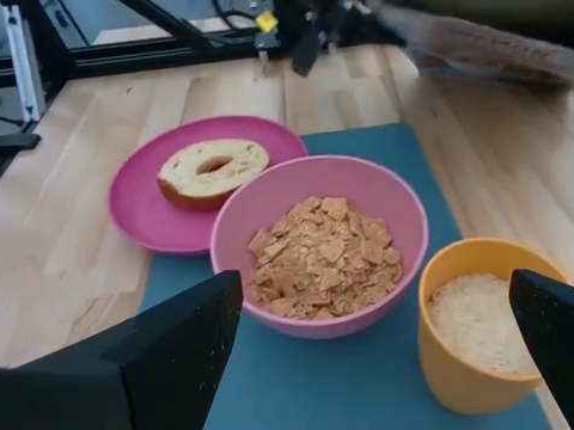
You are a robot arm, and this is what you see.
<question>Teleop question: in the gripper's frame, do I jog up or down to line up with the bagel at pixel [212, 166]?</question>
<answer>Down</answer>
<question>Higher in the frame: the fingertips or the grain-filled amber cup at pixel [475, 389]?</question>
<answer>The fingertips</answer>
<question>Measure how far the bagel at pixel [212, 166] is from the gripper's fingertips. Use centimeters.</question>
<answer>33.5 cm</answer>
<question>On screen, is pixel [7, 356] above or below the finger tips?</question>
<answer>Below</answer>
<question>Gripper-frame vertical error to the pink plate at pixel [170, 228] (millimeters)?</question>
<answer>80 mm down</answer>
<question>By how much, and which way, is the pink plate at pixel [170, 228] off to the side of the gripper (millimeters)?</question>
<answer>173 mm left</answer>
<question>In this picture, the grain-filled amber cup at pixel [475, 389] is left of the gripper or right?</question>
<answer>Right</answer>
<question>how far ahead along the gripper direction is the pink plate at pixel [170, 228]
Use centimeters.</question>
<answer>23.9 cm</answer>
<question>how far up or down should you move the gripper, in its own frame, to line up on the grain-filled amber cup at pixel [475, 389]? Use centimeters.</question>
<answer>9.1 cm down</answer>
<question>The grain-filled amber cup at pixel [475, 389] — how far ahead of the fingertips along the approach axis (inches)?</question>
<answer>2.1 in</answer>
